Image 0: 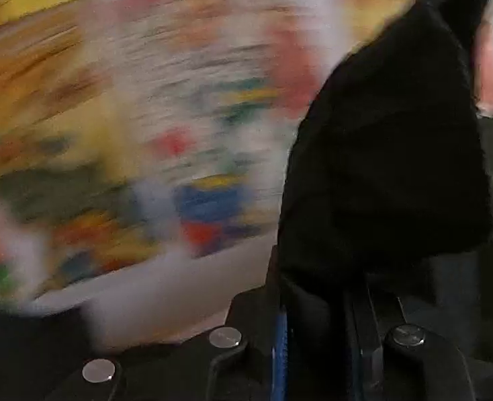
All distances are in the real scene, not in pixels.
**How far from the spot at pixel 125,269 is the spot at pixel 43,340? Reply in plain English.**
I get 171 millimetres.

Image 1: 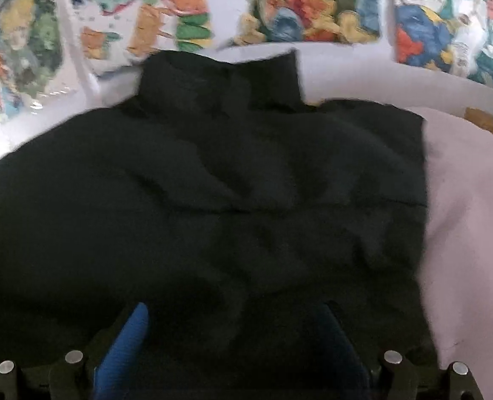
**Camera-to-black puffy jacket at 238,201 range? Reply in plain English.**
Close to 188 millimetres.

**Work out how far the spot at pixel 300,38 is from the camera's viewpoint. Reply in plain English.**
The depth is 338 millimetres.

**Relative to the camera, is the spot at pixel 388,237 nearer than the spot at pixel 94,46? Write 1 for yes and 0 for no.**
1

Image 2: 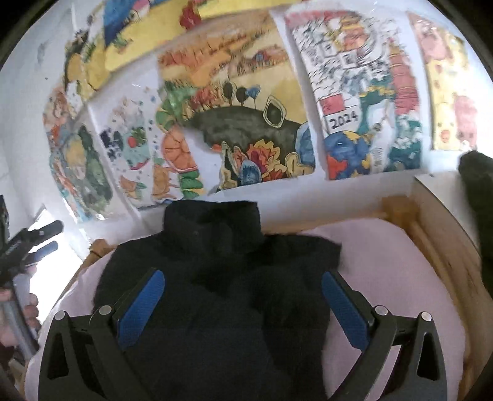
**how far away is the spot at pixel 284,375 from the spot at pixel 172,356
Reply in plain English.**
Roughly 157 millimetres.

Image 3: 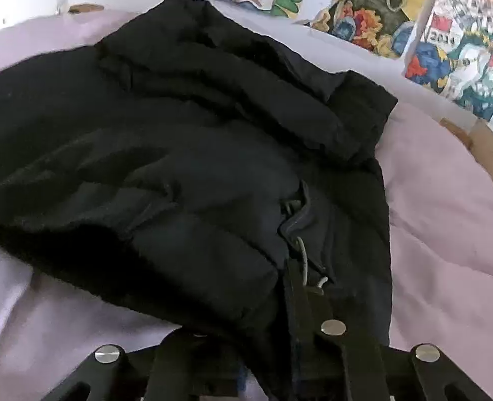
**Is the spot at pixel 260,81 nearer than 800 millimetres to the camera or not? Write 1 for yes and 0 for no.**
1

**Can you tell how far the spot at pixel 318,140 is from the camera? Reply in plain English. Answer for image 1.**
Roughly 220 millimetres from the viewpoint.

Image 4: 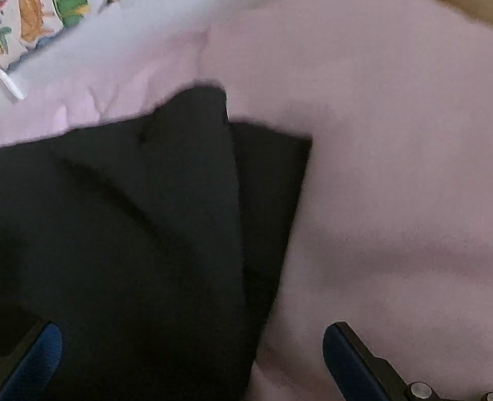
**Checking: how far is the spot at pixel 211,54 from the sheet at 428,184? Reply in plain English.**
279 millimetres or so.

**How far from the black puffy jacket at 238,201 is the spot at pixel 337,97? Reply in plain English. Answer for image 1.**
That's roughly 301 millimetres.

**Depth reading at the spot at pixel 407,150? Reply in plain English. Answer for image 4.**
I'd estimate 111 millimetres.

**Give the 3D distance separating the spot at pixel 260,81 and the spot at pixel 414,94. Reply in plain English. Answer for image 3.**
Close to 447 millimetres.

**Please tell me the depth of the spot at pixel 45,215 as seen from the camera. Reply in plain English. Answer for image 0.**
The spot at pixel 45,215 sits about 541 millimetres away.

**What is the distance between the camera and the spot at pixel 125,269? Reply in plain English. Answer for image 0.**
573 millimetres from the camera.

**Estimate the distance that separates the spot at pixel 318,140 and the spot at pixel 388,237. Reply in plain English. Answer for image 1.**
Roughly 107 millimetres in a straight line.

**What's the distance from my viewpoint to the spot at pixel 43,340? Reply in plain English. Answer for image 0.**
Estimated at 530 millimetres.

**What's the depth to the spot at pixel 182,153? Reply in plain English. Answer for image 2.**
About 401 millimetres from the camera.

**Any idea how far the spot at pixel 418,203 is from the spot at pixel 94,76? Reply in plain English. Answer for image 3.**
464 millimetres or so.

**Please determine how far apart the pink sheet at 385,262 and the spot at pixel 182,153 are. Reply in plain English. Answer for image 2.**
Roughly 450 millimetres.

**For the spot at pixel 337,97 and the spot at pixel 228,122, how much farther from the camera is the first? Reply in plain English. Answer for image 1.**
97 millimetres farther.

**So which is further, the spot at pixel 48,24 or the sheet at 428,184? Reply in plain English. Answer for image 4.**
The spot at pixel 48,24, I'd say.

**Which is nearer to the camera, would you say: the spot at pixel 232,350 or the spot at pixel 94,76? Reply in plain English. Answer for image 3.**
Pretty sure it's the spot at pixel 232,350.

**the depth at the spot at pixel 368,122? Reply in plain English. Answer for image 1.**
225 millimetres.

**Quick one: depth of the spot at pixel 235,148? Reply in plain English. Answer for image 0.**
547 millimetres.

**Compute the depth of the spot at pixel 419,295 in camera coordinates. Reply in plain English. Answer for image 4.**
Maybe 91 millimetres.

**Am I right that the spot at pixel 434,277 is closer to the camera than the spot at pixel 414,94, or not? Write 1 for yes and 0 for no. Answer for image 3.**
1

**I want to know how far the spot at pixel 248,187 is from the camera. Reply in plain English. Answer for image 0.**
Around 562 millimetres.

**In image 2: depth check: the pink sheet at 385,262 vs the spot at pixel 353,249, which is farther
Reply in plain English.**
Farther: the spot at pixel 353,249

